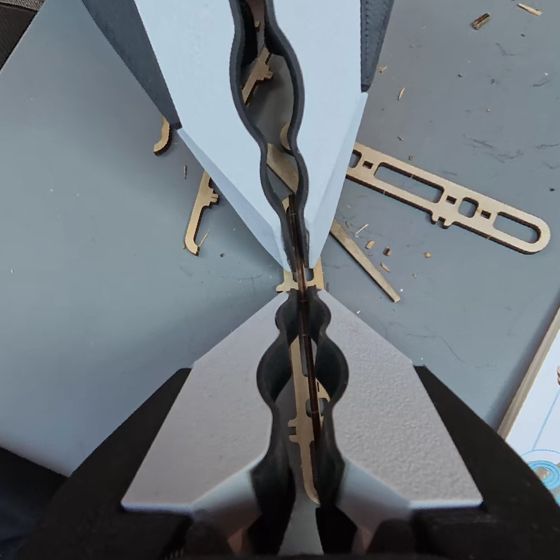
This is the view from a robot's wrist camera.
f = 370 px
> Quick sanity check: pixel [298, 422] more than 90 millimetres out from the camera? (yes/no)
yes
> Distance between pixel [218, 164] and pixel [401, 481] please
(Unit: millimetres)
It's about 109 millimetres.
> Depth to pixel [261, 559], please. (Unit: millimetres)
48 millimetres, roughly.
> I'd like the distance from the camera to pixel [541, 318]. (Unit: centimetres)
Depth: 14.7 centimetres.
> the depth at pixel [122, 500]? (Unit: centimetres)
Close to 6.2 centimetres.
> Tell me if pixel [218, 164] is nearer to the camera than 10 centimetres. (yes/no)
no
